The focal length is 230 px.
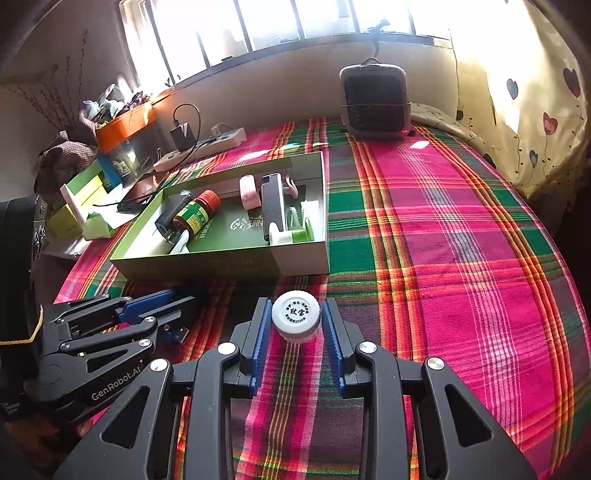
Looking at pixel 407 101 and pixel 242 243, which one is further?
pixel 407 101

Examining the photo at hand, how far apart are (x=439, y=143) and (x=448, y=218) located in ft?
0.723

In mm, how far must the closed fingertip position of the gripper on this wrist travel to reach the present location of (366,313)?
50

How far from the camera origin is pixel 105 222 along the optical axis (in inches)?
11.68

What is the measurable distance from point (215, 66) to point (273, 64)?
6.84 inches

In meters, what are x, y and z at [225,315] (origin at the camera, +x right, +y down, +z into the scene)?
(-0.053, 0.052, 0.165)

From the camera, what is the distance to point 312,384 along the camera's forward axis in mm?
117

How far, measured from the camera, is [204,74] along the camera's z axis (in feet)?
1.548

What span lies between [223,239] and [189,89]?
593mm

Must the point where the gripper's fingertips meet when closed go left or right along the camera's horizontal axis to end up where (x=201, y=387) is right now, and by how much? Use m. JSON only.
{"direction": "left", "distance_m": 0.030}

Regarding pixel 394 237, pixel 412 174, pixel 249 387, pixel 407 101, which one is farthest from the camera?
pixel 407 101

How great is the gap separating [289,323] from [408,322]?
0.258 feet

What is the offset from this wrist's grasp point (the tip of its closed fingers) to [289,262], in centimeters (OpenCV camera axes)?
(-0.4, -2.6, 3.6)

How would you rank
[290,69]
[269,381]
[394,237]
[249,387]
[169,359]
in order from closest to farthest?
[249,387] → [269,381] → [169,359] → [394,237] → [290,69]

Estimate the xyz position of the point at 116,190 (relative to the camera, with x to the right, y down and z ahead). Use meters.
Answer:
(-0.381, -0.123, 0.367)

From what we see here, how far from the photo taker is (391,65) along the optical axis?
245 mm

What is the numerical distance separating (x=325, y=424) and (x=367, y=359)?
6.4 cm

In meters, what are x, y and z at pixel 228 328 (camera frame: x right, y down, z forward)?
(-0.048, 0.060, 0.156)

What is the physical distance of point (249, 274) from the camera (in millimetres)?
180

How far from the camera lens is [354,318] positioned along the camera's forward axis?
141mm

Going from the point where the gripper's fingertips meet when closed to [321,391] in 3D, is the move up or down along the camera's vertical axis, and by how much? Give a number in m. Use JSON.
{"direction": "down", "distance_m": 0.047}

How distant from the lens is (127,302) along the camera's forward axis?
5.35 inches

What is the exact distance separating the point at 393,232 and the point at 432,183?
106 millimetres

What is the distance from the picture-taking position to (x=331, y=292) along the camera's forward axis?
0.521 feet

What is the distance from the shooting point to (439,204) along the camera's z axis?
198mm

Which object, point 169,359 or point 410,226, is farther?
point 410,226

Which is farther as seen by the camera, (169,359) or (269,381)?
(169,359)
